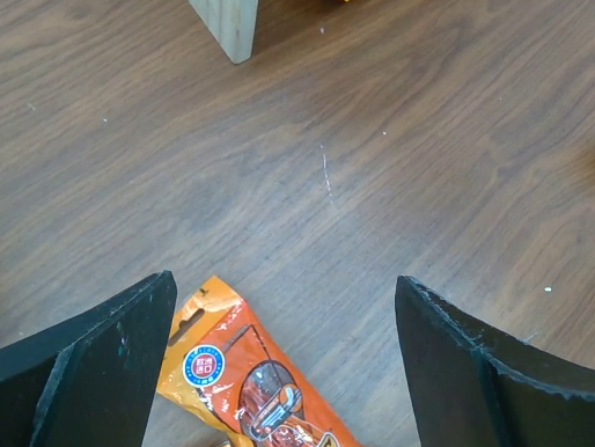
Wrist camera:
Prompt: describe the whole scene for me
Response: Two dark gripper jaws come in from the lower corners over a brown wood-grain surface with a few scuffs and white specks. A shiny orange and red packet with a round blue and white logo lies at the bottom, partly cut off by the frame. At the top, the end of a pale bluish-grey object pokes into view.

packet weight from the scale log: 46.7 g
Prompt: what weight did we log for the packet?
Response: The packet's logged weight is 46.7 g.

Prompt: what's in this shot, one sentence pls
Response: A gripper's two dark jaws are over a brown wood-grain surface, with an orange packet lying between them at the bottom.

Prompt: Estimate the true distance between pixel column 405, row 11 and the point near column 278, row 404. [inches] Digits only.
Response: 13

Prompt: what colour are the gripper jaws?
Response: Black or very dark grey

